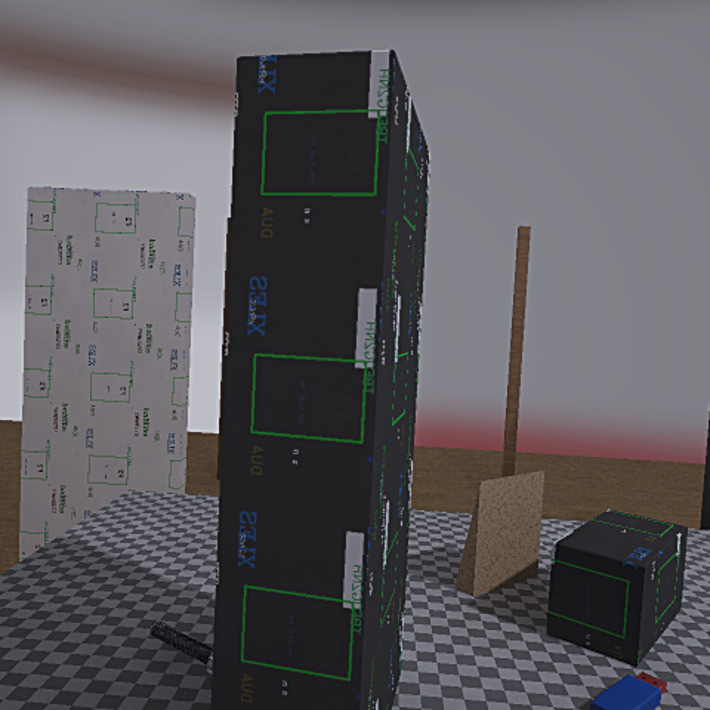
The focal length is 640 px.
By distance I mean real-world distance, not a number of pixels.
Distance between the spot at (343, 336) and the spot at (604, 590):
25 cm
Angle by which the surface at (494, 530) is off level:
90 deg
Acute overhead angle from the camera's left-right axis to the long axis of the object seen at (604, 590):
51 deg
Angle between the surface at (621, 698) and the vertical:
90 deg
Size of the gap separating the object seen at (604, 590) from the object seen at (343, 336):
10 cm
